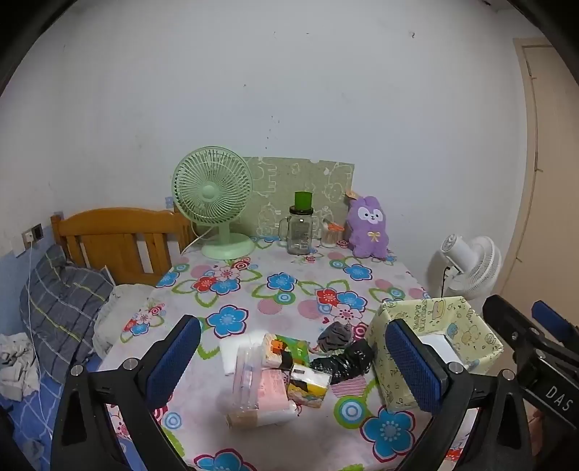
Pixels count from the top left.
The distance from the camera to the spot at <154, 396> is 5.7 cm.
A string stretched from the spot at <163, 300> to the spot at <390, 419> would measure 56.0 cm.
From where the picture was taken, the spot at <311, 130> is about 66.9 cm away.
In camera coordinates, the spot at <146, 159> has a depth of 68.5 cm.
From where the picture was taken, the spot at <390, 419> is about 22.2 cm away.
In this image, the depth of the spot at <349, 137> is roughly 67.5 cm.
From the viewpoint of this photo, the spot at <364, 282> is 56.9 cm away.
